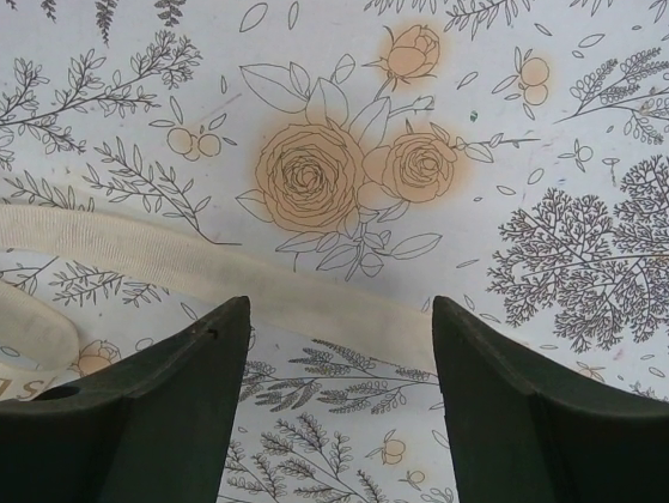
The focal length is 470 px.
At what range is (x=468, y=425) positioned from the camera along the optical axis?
106 mm

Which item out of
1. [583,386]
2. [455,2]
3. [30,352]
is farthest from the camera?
[30,352]

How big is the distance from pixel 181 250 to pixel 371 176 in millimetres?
78

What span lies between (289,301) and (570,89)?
0.132 metres

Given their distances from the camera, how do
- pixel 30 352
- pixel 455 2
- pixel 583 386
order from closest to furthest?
pixel 583 386 → pixel 455 2 → pixel 30 352

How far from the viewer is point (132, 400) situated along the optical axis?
71 millimetres

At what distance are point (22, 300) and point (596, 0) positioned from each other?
0.788ft

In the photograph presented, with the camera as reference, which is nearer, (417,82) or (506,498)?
(506,498)

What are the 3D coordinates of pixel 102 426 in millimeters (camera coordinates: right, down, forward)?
(-30, 23, 61)

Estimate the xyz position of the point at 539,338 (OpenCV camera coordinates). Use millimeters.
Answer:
(87, 37, 198)

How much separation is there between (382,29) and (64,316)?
6.45 inches

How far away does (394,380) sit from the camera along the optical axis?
0.663 ft

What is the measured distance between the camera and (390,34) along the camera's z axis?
0.526 feet

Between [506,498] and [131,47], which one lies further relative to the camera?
[131,47]

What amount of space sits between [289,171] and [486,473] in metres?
0.119

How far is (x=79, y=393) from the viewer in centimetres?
7.6

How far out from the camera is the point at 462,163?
0.174m

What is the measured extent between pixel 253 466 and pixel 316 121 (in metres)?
0.154

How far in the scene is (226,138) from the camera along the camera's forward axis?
0.556ft

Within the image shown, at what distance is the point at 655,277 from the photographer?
0.625 feet

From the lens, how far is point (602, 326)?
197 millimetres

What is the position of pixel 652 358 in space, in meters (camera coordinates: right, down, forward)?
(0.140, 0.047, 0.202)

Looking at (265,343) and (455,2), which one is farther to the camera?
(265,343)
